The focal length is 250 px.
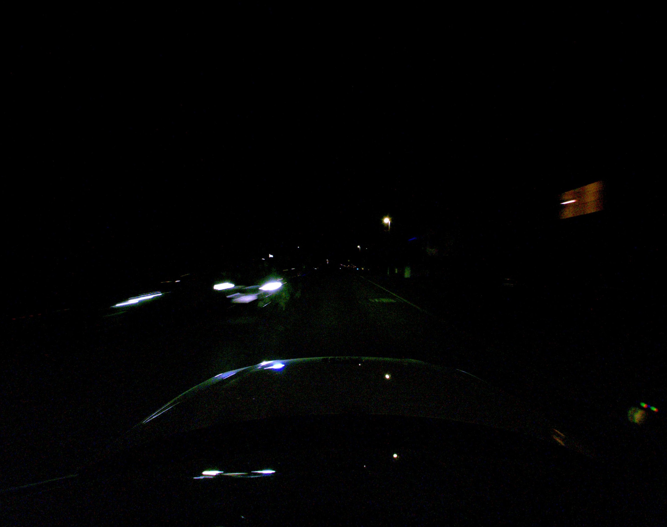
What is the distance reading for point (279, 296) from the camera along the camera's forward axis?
7.72m

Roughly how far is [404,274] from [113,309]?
78.8ft

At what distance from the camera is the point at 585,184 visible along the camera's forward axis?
988cm

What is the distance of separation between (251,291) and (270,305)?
0.73 m

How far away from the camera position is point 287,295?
8372 millimetres

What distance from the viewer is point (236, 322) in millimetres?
6616

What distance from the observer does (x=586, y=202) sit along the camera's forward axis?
9.89 meters

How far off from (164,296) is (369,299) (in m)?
6.96

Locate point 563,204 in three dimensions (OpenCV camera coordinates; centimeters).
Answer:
(1131, -286, 1251)

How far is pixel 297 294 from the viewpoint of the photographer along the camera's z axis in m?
11.0

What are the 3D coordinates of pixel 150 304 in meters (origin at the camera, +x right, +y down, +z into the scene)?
(-4.60, 1.03, 6.10)

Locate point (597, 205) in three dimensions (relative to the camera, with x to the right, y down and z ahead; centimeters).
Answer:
(988, -212, 952)

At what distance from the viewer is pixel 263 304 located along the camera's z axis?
7675 millimetres

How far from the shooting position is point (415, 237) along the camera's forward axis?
28.8 meters

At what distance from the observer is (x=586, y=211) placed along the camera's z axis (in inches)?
390
